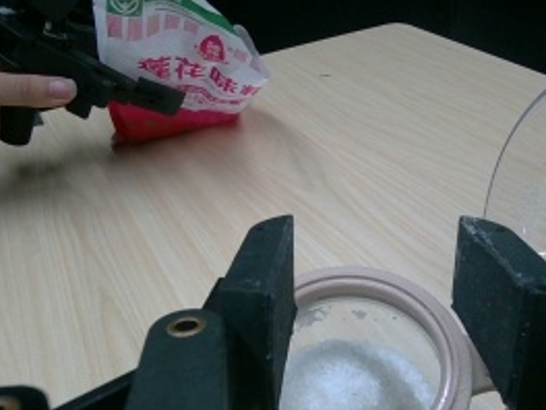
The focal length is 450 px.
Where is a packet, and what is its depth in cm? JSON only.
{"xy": [168, 42], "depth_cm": 34.1}
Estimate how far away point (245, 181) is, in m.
0.38
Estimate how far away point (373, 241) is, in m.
0.32
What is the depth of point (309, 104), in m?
0.49
